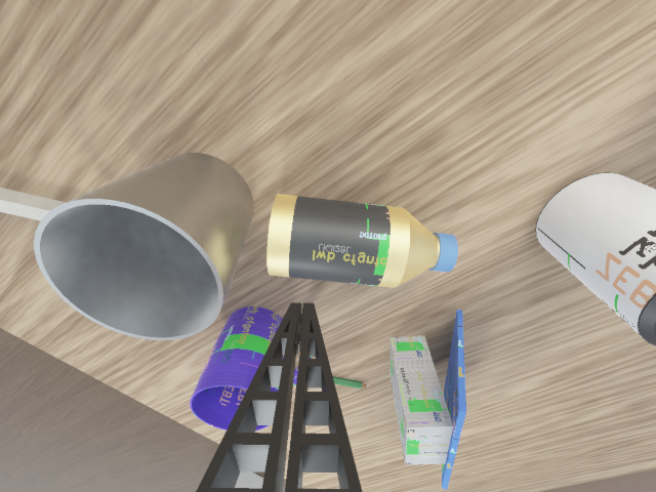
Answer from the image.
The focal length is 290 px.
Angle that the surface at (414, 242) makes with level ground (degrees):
52
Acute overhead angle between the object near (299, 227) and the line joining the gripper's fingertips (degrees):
5
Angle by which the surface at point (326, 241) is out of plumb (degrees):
60
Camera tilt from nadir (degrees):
33
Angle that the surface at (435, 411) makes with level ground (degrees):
90
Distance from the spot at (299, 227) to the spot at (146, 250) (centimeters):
12.3
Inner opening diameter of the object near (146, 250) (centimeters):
9.1
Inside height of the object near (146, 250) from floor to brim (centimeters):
10.3
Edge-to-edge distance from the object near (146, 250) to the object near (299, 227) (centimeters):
1.8
